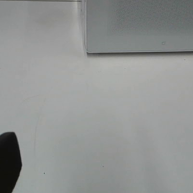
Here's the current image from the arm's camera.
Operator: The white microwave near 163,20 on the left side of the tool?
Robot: no
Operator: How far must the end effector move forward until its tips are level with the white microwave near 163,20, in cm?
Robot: 40.6cm
